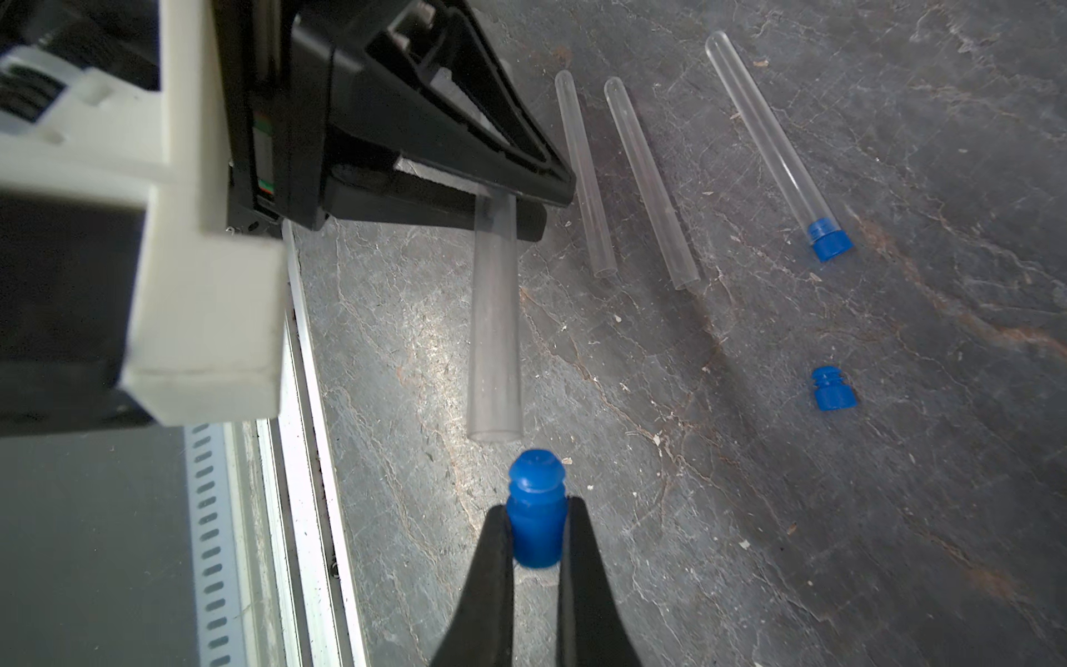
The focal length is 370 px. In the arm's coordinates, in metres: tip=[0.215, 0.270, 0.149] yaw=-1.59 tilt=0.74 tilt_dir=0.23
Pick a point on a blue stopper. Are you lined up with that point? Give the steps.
Blue stopper: pixel (539, 492)
Going straight down, the gripper lands at: (527, 536)
Gap right in the picture ≈ 0.005 m
Gap up in the picture ≈ 0.011 m
Picture right, in the arm's axes = (cos(yaw), sin(yaw)) = (cos(-1.59), sin(-1.59)) = (-0.019, -1.000)
Picture up, in the arm's axes = (-sin(yaw), cos(yaw)) = (1.000, -0.019)
Move = gap right * picture right + gap up * picture up = 0.005 * (-0.019, -1.000) + 0.011 * (1.000, -0.019) = (0.011, -0.005) m
New position = tip + move = (0.215, 0.270) + (0.011, -0.005) = (0.226, 0.265) m
Length of the move = sqrt(0.011^2 + (-0.005)^2) = 0.012 m
Lined up (within 0.02 m)? 0.012 < 0.02, so yes
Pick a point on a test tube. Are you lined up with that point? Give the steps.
Test tube: pixel (831, 242)
Going straight down, the gripper lands at: (527, 536)
Gap right in the picture ≈ 0.146 m
Gap up in the picture ≈ 0.120 m
Picture right, in the arm's axes = (cos(yaw), sin(yaw)) = (cos(-1.59), sin(-1.59)) = (-0.019, -1.000)
Picture up, in the arm's axes = (-sin(yaw), cos(yaw)) = (1.000, -0.019)
Move = gap right * picture right + gap up * picture up = 0.146 * (-0.019, -1.000) + 0.120 * (1.000, -0.019) = (0.117, -0.148) m
New position = tip + move = (0.215, 0.270) + (0.117, -0.148) = (0.332, 0.122) m
Length of the move = sqrt(0.117^2 + (-0.148)^2) = 0.189 m
Lined up (within 0.02 m)? 0.189 >= 0.02, so no
